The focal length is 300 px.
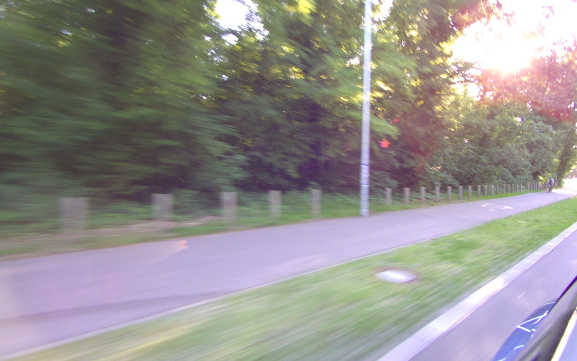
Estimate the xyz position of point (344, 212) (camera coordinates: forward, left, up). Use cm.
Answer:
(1076, -198, -109)

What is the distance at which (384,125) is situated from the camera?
39.2 feet

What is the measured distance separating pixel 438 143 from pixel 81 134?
17.3 meters

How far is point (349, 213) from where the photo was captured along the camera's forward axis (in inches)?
417

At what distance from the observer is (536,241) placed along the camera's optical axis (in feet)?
23.7

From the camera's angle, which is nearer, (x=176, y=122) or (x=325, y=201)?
(x=176, y=122)

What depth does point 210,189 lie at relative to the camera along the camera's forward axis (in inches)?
412

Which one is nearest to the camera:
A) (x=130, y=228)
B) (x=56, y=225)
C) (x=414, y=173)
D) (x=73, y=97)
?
(x=56, y=225)

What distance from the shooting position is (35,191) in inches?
279

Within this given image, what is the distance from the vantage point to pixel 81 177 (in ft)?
26.4

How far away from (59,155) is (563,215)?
59.2 feet

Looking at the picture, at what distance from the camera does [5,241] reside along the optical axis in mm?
5456

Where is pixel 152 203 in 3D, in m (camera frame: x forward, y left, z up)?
(8.67, 3.94, -0.64)

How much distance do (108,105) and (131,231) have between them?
324 cm

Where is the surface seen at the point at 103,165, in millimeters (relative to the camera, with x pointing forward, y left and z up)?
(8127, 5023, 401)

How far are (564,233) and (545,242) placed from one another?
6.74 ft

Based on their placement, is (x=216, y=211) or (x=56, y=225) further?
(x=216, y=211)

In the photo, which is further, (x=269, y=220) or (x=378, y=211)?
(x=378, y=211)

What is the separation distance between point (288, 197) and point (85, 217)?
22.5 feet

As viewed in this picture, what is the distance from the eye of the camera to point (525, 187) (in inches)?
1214

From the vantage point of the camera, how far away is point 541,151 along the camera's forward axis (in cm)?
3549

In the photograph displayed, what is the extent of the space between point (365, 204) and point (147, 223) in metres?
8.70

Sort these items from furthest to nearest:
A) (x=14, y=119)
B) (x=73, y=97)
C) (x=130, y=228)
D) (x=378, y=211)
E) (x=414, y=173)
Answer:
(x=414, y=173) > (x=378, y=211) > (x=14, y=119) > (x=73, y=97) > (x=130, y=228)
